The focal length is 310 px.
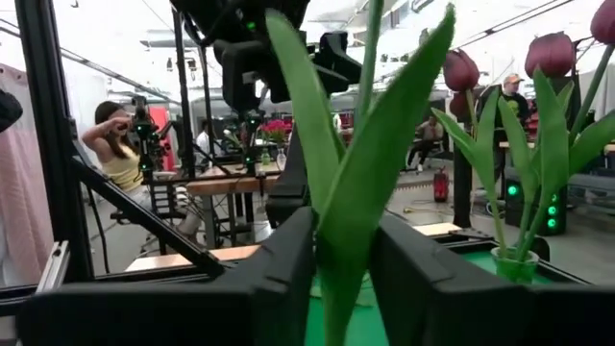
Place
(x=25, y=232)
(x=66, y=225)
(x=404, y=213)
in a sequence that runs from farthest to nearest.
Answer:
(x=404, y=213), (x=25, y=232), (x=66, y=225)

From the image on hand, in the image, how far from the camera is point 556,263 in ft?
7.271

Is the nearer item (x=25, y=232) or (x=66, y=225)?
(x=66, y=225)

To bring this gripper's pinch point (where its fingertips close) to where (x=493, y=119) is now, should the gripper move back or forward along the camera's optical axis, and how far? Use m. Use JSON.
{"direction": "forward", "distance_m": 0.183}

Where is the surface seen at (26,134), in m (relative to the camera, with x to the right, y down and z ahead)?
(-2.383, -0.310, 2.615)

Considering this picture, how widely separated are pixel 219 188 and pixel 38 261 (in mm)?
1916

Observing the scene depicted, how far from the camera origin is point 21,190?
2410 millimetres

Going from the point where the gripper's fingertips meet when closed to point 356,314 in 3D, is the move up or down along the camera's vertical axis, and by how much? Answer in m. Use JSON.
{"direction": "down", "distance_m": 0.176}

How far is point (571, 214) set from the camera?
3243 millimetres

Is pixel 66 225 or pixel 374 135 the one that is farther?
pixel 66 225

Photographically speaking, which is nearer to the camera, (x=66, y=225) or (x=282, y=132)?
(x=66, y=225)

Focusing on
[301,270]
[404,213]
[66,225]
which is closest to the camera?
[301,270]

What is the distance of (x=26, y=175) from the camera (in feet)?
8.187

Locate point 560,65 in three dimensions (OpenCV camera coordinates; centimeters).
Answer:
(22.8, -9.4, 27.6)

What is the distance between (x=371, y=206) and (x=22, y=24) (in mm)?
597

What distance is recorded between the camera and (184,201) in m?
1.918

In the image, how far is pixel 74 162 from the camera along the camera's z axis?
0.475 meters

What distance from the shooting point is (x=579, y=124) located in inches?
8.74

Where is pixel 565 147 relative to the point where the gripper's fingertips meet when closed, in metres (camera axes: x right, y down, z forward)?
(0.179, -0.035, 0.115)

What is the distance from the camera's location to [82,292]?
0.034 meters

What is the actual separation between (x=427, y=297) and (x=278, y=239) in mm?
36

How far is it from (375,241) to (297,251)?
0.030 m

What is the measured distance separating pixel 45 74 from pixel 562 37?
0.648 m

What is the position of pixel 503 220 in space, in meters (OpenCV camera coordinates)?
(2.046, 0.520, 3.204)

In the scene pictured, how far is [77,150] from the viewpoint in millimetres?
481

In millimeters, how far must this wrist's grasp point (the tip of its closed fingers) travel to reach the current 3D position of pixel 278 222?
438

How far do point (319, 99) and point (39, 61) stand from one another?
0.548 metres
